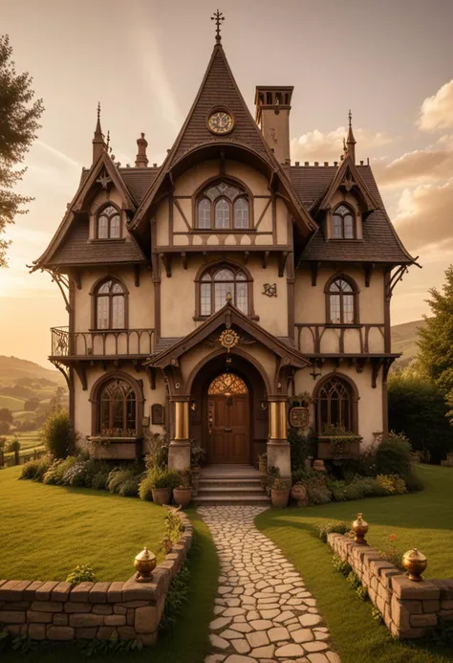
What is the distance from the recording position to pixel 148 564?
21.2ft

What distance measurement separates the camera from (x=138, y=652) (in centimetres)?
599

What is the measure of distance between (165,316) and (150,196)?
4.38 meters

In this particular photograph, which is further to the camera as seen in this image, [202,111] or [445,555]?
[202,111]

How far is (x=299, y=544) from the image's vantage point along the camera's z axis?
1016cm

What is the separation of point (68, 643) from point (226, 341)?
10133 millimetres

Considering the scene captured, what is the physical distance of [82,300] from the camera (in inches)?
755

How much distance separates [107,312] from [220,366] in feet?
17.6

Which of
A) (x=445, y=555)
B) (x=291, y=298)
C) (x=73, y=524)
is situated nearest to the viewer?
(x=445, y=555)

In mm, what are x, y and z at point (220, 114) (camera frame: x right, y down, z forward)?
(-236, -8243, 17281)

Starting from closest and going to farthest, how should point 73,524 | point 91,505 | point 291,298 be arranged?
point 73,524, point 91,505, point 291,298

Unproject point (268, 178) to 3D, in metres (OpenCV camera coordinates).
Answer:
(1.57, -5.78, 17.20)

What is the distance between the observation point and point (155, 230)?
56.2 feet

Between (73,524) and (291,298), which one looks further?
(291,298)

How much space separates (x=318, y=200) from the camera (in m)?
19.5

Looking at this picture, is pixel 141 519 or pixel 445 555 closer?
pixel 445 555

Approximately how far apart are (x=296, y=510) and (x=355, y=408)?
6.26 meters

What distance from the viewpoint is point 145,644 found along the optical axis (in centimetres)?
615

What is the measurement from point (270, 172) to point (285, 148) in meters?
5.57

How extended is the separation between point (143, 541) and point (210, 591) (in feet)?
8.08

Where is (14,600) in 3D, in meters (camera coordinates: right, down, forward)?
(-2.89, 3.66, 6.21)

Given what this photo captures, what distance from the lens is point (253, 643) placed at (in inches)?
251

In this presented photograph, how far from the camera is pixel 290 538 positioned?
35.1ft
